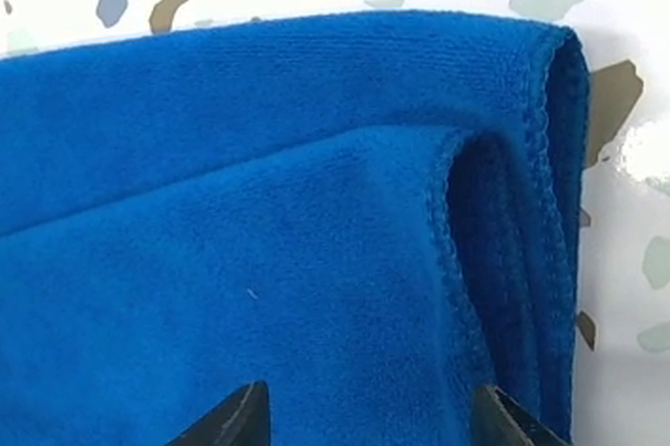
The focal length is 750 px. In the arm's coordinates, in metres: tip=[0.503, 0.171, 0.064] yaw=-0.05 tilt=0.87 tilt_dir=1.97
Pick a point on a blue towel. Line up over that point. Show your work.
Blue towel: at (84, 240)
Spot straight below the gripper: (425, 376)
Gap right in the picture ≈ -0.111 m
Gap up in the picture ≈ 0.031 m
Picture right, in the arm's axes = (cos(yaw), sin(yaw)) = (cos(-0.05), sin(-0.05)) = (0.999, -0.050)
Picture up, in the arm's axes = (-sin(yaw), cos(yaw)) = (0.050, 0.999)
Move = gap right × picture right + gap up × picture up = -0.111 × (0.999, -0.050) + 0.031 × (0.050, 0.999) = (-0.109, 0.037) m
New position = tip + move = (0.503, 0.171) + (-0.109, 0.037) = (0.394, 0.208) m
Distance to move = √((-0.109)² + 0.037²) = 0.115 m
Lined up already (within 0.02 m)? 0.115 ≥ 0.02, so no
